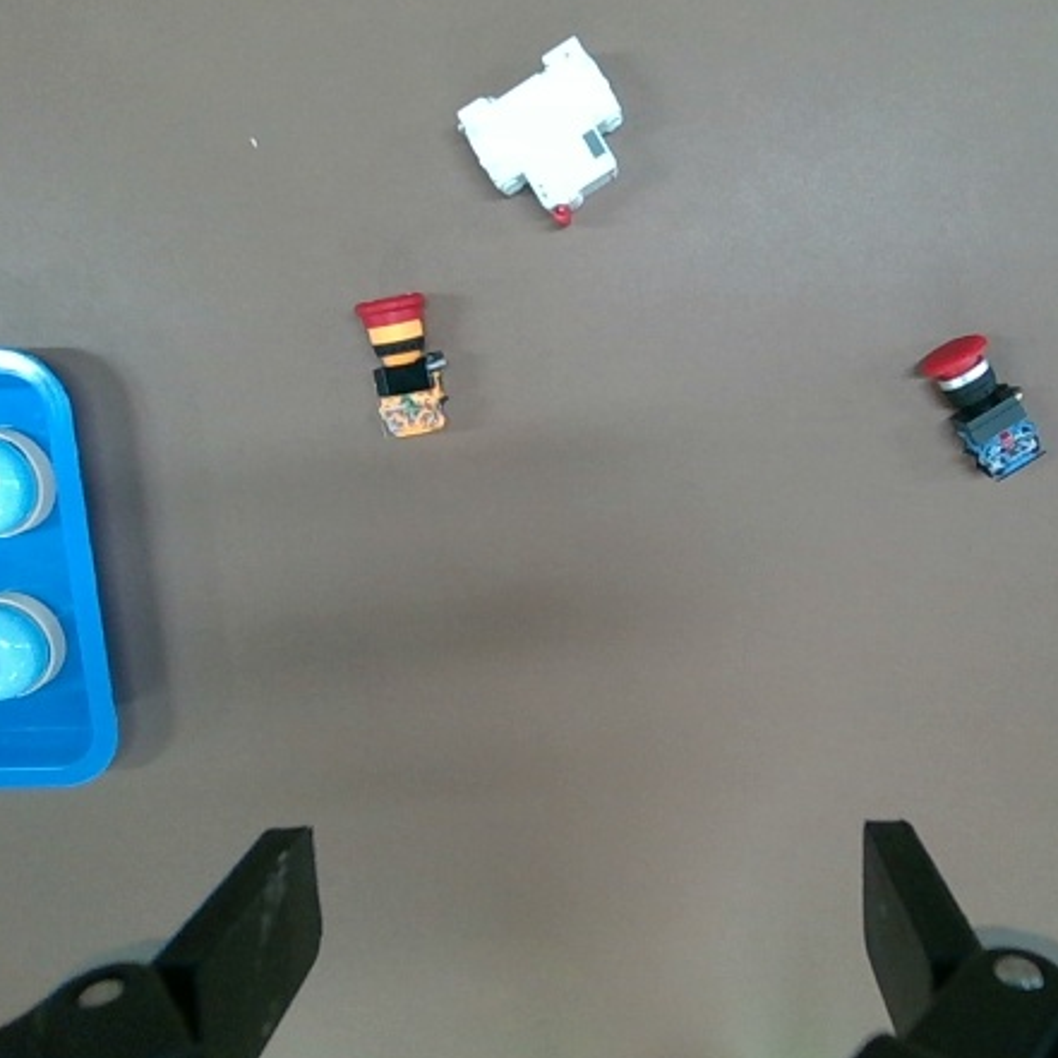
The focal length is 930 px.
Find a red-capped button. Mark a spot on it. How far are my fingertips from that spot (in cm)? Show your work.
Where the fingertips would meet: at (589, 840), depth ≈ 16.4 cm
Red-capped button: at (963, 353), depth ≈ 50.8 cm
Forward = object depth − fingertip depth = 50.8 − 16.4 = 34.4 cm
Right of the fingertips ≈ 18.2 cm
Down from the fingertips ≈ -14.1 cm
Straight-line distance = √(forward² + right² + down²) = √(34.4² + 18.2² + (-14.1)²) = 41.4 cm
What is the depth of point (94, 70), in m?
0.505
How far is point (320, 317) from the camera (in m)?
0.532
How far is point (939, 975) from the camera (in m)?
0.113
